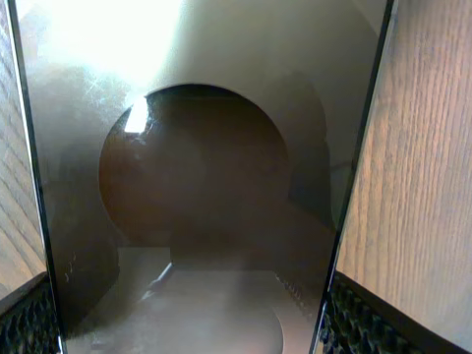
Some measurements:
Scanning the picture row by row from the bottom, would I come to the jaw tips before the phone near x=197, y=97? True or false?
true

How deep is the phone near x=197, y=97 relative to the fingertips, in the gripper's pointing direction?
0.7 cm

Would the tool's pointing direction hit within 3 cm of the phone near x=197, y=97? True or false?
false

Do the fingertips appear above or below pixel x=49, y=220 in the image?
below

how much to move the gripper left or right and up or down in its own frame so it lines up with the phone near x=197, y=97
0.1 cm to the right; 5.6 cm up

